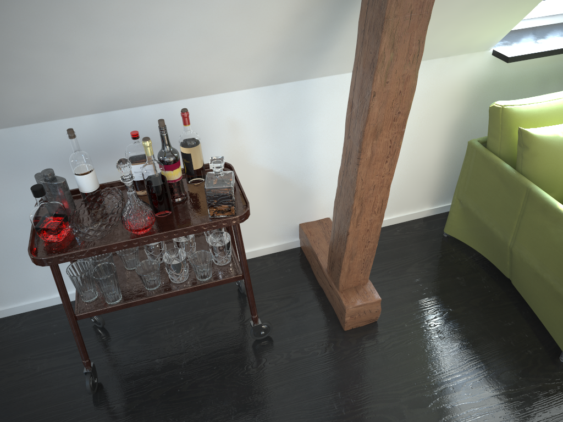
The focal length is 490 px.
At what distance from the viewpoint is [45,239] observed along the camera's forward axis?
1682mm

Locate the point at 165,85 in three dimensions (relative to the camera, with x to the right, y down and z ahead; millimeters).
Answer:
(-442, -478, 1855)

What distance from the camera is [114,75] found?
1695 millimetres

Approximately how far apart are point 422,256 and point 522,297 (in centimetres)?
51

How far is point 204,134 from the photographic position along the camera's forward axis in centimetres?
213

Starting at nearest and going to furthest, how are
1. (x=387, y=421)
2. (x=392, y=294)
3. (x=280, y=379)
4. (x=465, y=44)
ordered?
(x=387, y=421), (x=280, y=379), (x=465, y=44), (x=392, y=294)

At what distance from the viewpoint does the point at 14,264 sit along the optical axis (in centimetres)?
222

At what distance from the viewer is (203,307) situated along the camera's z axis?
236cm

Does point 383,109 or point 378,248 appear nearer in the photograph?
point 383,109

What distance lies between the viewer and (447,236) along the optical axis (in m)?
2.70

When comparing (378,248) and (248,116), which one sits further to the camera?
(378,248)

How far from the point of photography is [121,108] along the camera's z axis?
1.95 m

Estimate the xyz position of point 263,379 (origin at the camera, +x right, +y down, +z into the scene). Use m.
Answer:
(-0.07, 0.70, 2.03)

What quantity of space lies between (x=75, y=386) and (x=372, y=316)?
4.31 feet

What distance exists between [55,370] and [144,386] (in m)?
0.42

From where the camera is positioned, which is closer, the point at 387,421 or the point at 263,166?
the point at 387,421

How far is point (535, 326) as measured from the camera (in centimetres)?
219

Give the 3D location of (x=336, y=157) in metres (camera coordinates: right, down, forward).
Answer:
(0.27, -0.26, 2.42)

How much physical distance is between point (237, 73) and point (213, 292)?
109 cm

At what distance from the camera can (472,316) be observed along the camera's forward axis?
2256mm

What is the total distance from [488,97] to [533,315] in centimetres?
109

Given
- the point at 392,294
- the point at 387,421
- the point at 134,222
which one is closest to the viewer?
the point at 134,222

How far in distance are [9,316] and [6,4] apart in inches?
64.8
